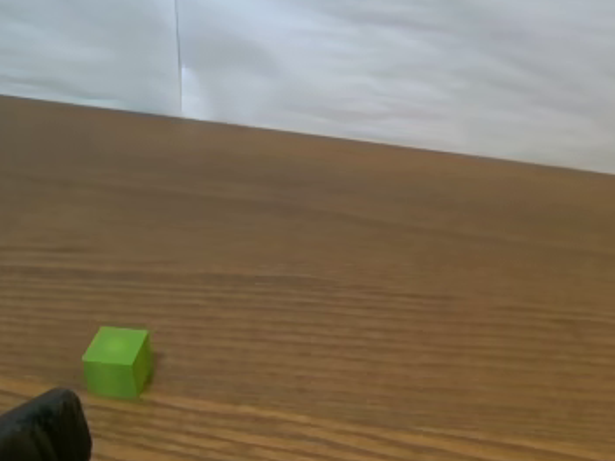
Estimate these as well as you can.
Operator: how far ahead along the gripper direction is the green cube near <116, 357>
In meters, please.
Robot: Close to 0.163 meters.
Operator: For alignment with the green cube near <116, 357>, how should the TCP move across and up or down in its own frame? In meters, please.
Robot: You'd move 0.135 meters to the left and 0.120 meters down.
